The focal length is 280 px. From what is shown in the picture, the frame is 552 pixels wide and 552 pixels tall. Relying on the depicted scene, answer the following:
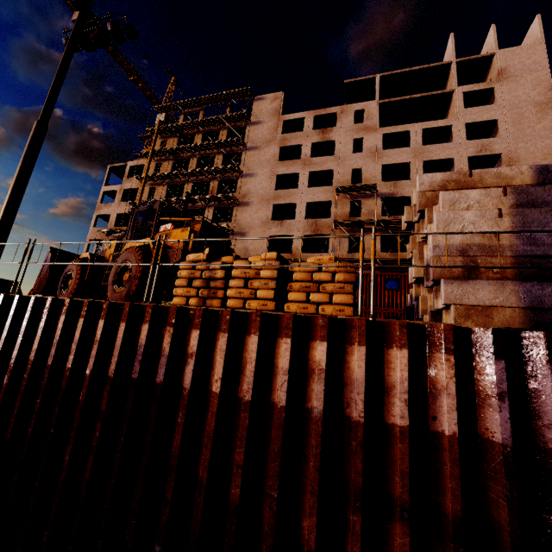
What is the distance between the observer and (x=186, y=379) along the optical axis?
13.8 ft

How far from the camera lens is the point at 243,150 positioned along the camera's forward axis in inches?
1428

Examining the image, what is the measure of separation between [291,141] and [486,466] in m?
36.5

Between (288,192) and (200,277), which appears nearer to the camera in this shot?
(200,277)

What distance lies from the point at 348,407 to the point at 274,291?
239cm

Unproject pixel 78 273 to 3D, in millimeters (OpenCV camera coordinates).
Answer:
(-7149, -78, 9969)

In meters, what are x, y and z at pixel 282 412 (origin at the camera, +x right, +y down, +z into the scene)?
(0.09, 1.82, 3.68)

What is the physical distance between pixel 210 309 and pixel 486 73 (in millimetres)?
44150

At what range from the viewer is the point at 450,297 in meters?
4.02

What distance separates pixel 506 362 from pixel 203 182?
38.7 meters

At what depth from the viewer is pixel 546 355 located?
304 centimetres

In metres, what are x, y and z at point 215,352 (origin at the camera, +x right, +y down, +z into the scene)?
(-0.95, 1.19, 4.32)

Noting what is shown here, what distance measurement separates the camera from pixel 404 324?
3527mm

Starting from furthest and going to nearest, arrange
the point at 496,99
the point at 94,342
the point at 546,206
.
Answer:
the point at 496,99, the point at 94,342, the point at 546,206

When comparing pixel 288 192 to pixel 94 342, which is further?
pixel 288 192

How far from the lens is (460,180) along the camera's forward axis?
5.09 metres

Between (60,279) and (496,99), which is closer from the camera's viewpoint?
(60,279)

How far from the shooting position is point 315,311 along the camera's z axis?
197 inches

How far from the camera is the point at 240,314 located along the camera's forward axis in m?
4.35

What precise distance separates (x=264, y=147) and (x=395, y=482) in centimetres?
3740

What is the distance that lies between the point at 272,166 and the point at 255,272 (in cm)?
3171

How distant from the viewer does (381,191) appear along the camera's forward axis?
29172 millimetres

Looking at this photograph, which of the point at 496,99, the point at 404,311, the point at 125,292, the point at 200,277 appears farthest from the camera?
the point at 496,99
